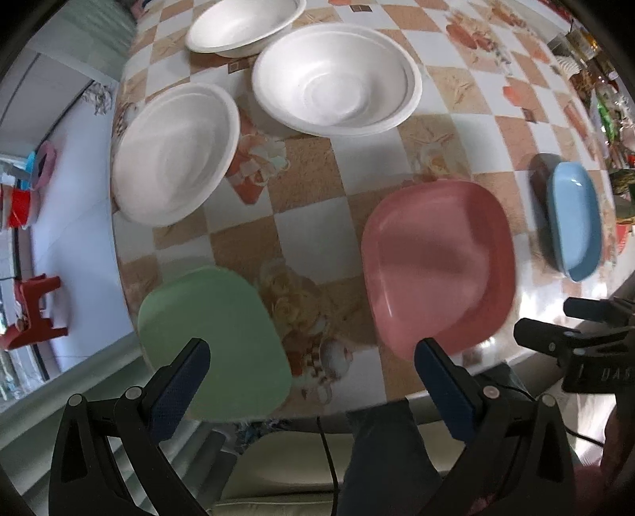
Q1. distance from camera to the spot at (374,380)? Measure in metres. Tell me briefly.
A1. I'd estimate 0.210 m.

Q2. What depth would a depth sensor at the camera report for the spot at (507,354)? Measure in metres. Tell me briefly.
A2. Roughly 0.194 m from the viewpoint.

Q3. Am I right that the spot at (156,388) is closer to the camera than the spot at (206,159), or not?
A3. yes

